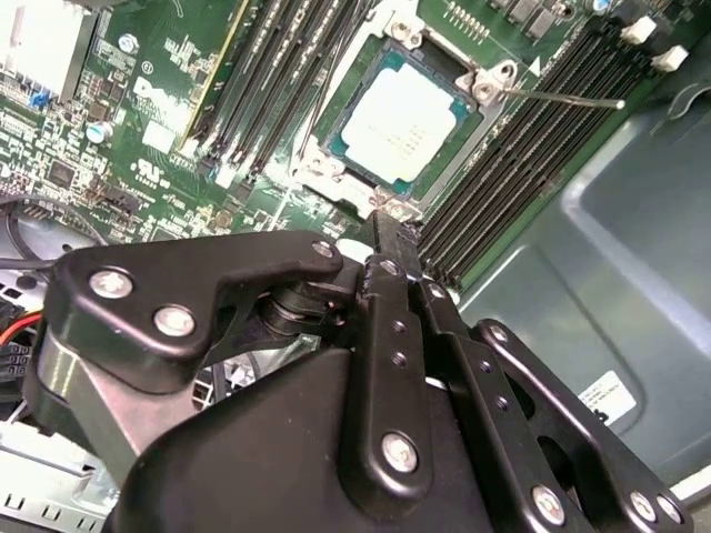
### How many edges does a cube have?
Twelve edges

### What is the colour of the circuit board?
Green

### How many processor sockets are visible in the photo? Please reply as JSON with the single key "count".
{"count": 1}

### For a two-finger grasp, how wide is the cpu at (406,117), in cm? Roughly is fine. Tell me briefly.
Roughly 4 centimeters.

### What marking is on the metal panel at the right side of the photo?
The panel bears a white rectangular label with small dark print in one corner.

